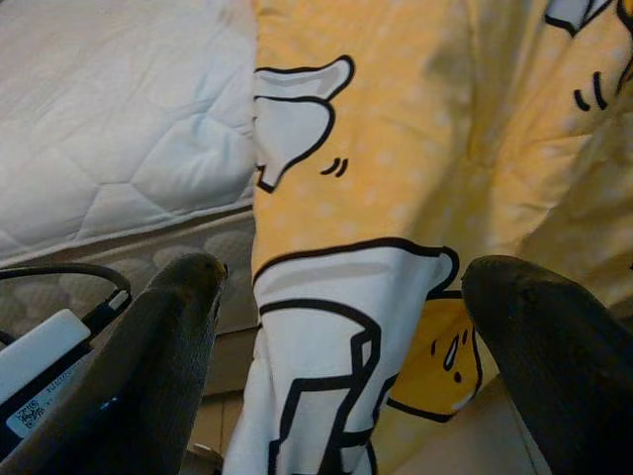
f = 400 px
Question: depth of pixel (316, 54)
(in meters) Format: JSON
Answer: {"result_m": 0.331}

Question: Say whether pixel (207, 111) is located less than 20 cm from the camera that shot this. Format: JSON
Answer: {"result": false}

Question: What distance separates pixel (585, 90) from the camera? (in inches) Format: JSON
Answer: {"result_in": 10.2}

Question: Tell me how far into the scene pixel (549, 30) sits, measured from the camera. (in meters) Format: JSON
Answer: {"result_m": 0.270}

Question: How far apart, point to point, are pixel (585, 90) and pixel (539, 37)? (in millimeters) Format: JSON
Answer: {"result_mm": 48}

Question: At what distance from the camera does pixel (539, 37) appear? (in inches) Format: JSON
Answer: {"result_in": 10.7}

